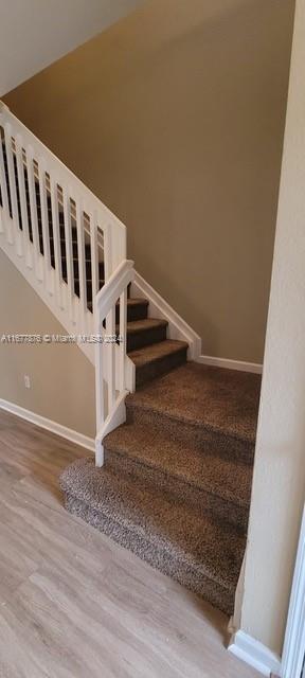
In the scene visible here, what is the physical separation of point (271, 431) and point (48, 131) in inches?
155

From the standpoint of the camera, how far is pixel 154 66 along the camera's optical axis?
269cm

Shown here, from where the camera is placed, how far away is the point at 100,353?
1.83 m

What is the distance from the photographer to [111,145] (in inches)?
122

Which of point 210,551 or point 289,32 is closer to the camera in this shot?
point 210,551

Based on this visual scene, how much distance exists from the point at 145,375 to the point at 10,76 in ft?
6.59

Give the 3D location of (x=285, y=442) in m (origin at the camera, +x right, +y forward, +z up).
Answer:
(0.39, 0.97, -0.30)

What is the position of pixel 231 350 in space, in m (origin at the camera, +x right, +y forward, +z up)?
(0.67, 2.76, -0.09)

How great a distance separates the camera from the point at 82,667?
116 centimetres

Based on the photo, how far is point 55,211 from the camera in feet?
7.20

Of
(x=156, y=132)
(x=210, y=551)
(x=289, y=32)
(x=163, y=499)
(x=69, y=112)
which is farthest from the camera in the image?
(x=69, y=112)

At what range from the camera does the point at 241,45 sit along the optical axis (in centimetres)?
230

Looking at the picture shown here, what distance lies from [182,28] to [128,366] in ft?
8.56

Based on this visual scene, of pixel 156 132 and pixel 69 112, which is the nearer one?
pixel 156 132

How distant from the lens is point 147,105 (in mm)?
2785

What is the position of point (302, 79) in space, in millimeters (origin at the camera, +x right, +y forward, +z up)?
(360, 787, 622)

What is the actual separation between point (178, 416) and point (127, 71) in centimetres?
295

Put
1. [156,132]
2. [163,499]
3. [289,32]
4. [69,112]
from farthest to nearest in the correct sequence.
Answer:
1. [69,112]
2. [156,132]
3. [289,32]
4. [163,499]

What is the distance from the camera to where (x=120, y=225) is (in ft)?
6.36

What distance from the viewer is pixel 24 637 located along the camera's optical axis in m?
1.26

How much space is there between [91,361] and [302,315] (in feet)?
5.48

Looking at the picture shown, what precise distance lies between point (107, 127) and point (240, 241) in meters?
1.73

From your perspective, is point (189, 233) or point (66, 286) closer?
point (66, 286)
